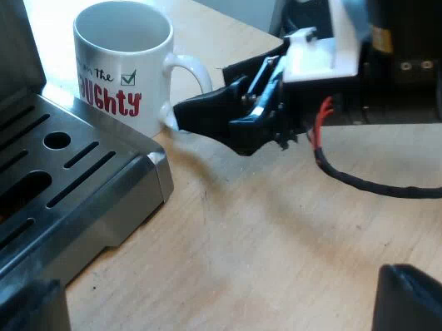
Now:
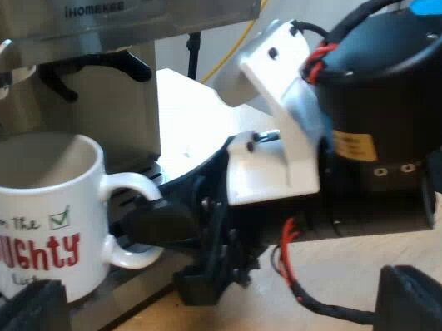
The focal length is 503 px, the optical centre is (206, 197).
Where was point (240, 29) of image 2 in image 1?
out of view
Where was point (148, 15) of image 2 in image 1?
out of view
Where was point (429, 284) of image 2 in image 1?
on the gripper
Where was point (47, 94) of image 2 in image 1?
out of view
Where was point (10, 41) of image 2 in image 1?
out of view
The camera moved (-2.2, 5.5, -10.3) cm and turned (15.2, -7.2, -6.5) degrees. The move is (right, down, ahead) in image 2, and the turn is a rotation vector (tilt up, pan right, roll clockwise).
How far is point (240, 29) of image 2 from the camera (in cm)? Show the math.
Match in image 1: out of view, so can't triangulate
Estimated depth ≈ 151.9 cm
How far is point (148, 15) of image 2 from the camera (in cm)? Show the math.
Match in image 1: out of view, so can't triangulate
Estimated depth ≈ 30.4 cm
